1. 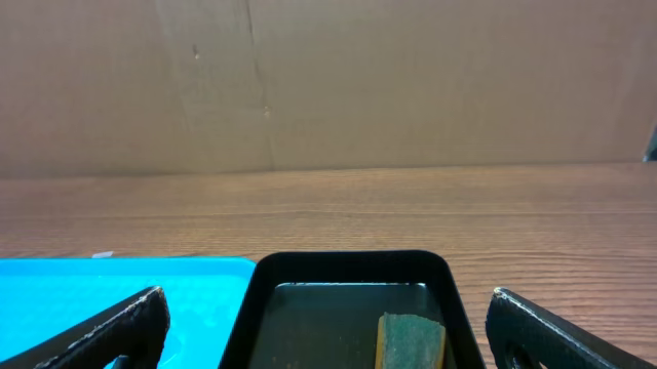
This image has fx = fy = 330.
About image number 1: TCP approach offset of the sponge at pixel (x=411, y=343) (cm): 10.7
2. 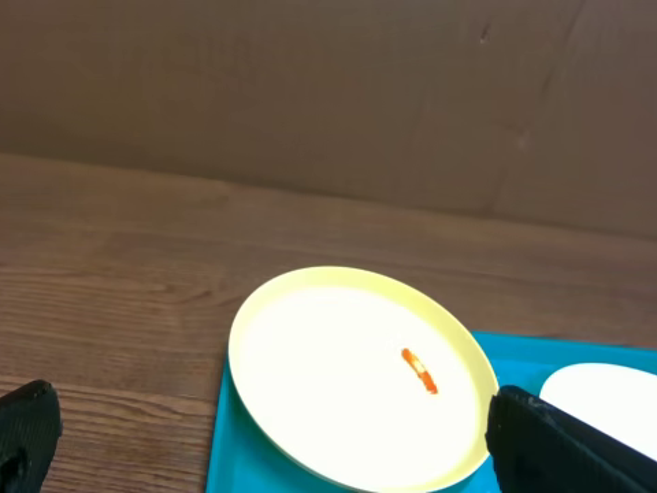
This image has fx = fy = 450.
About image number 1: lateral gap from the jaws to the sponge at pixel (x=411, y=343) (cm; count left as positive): -6.5
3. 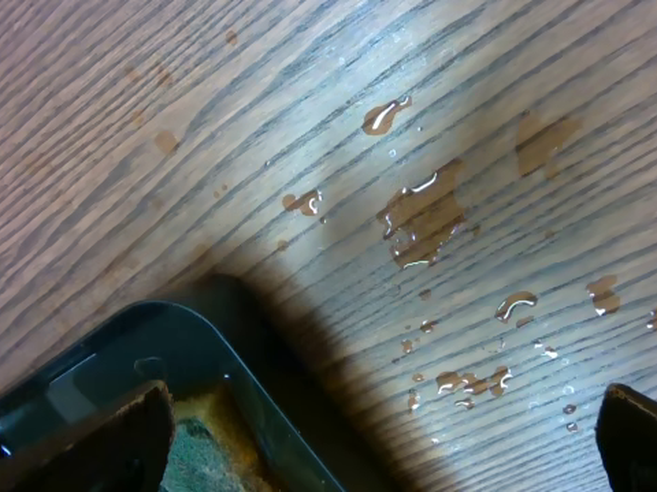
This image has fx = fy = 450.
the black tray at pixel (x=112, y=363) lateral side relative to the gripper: left
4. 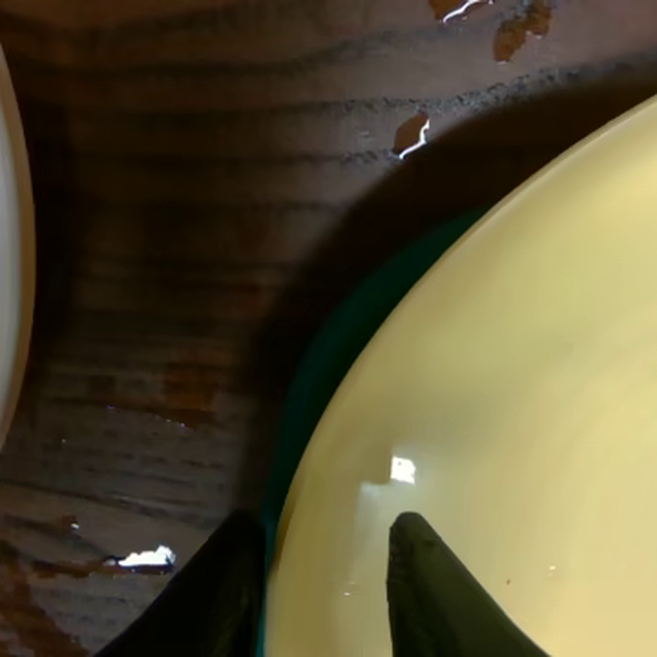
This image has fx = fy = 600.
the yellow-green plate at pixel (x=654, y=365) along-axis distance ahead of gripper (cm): 1.9
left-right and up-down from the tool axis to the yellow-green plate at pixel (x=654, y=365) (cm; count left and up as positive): (-5.8, +2.1)
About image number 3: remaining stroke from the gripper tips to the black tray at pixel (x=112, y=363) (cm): 9.7
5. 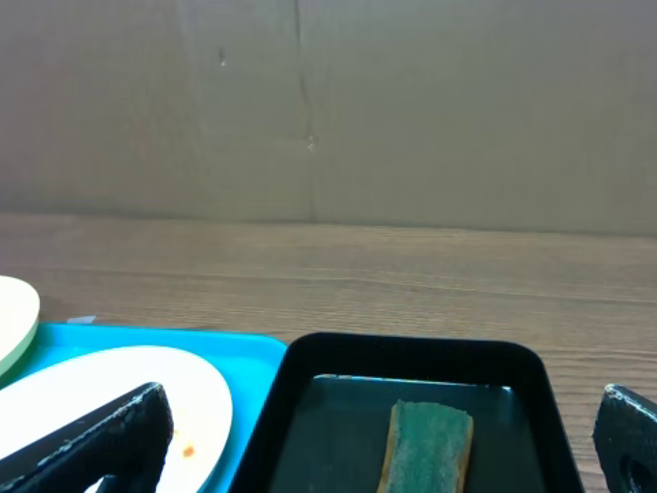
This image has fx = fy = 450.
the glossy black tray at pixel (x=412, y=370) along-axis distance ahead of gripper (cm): 20.6
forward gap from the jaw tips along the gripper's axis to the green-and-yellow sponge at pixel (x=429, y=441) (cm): 12.4
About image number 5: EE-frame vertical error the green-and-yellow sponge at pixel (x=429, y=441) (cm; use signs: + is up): -15.0
